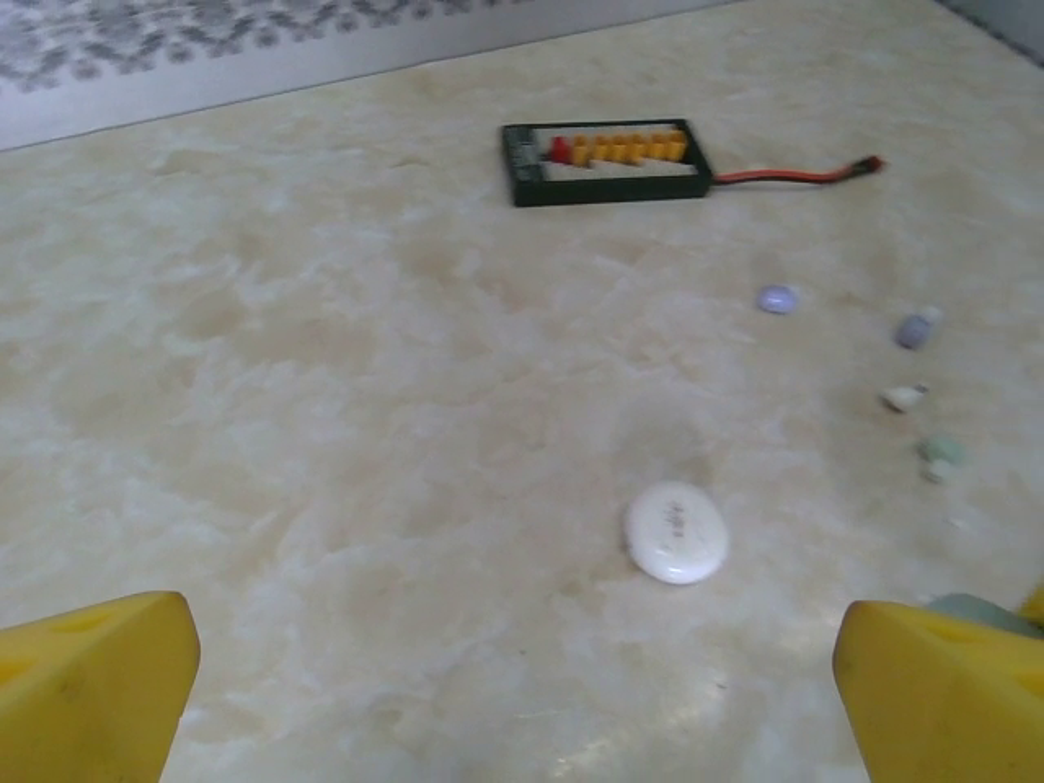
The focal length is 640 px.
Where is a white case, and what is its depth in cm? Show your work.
Position in the image: (677, 532)
Edge pixels: (625, 533), (728, 533)
Size in the image = 728 - 625 = 103 px
Actual size ≈ 4.8 cm
Distance = focal length * actual size / size in the image = 640 * 4.8 / 103 = 29.8 cm
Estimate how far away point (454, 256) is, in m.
0.408
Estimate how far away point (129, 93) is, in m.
0.445
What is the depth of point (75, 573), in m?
0.287
